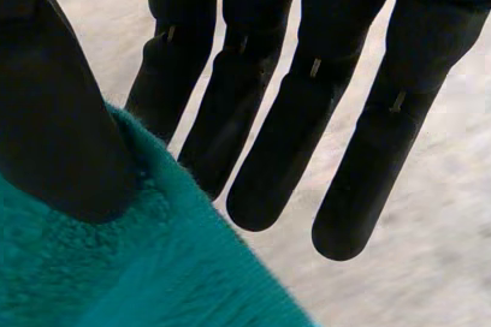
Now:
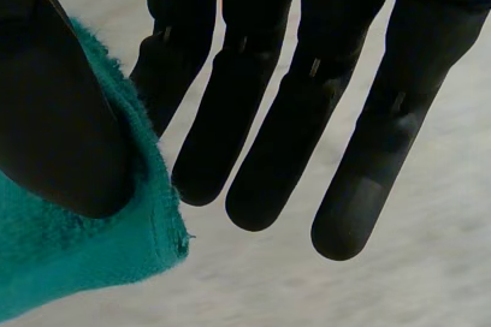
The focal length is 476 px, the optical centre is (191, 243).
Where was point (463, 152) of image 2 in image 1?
[455, 162]
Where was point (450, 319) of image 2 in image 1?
out of view
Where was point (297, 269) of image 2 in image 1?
out of view
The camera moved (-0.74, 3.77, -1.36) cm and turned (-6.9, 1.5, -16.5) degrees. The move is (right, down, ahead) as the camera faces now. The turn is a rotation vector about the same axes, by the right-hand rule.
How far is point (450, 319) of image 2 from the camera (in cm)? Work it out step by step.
Match in image 1: out of view, so can't triangulate
Estimated depth ≈ 53.4 cm
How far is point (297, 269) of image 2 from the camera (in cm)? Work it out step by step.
Match in image 1: out of view, so can't triangulate
Estimated depth ≈ 53.5 cm
